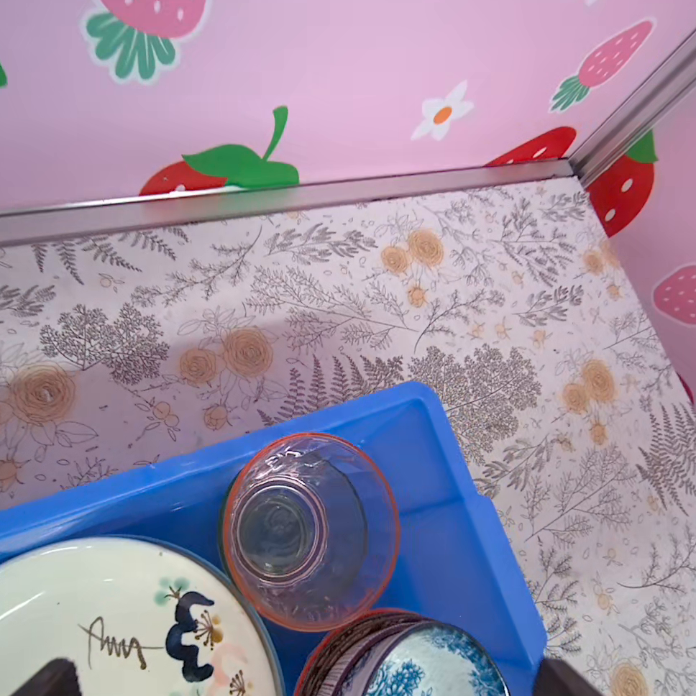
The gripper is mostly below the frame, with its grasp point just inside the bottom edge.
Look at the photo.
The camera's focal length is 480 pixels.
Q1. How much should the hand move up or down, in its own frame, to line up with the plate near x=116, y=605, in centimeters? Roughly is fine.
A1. 13 cm down

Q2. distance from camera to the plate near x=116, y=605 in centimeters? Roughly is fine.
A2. approx. 27 cm

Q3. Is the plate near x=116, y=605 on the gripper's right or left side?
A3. left

